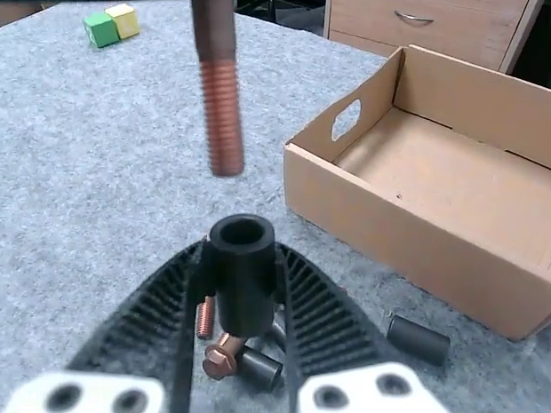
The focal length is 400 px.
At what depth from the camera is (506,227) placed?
0.303 m

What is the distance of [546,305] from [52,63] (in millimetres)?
607

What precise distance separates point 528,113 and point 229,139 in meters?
0.317

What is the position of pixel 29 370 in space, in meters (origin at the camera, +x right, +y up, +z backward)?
(-0.156, -0.104, -0.255)

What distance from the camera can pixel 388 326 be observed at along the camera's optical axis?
25.8 cm

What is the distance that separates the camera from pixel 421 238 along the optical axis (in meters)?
0.246

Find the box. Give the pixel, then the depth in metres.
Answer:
(389, 232), 0.263 metres

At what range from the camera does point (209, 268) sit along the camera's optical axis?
0.415ft

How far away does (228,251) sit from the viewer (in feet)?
0.394

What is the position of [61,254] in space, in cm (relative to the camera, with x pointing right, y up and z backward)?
(-16.9, -3.8, -31.9)

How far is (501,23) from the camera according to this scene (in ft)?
3.332

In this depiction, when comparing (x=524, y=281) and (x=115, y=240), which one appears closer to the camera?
(x=524, y=281)

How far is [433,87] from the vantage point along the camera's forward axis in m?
0.377

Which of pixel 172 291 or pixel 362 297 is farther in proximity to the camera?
pixel 362 297

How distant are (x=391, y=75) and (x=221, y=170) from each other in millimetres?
306

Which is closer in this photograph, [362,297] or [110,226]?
[362,297]

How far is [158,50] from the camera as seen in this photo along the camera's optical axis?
1.782ft

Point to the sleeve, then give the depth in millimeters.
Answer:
[241, 267], 122 millimeters

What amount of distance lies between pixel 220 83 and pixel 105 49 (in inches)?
21.12
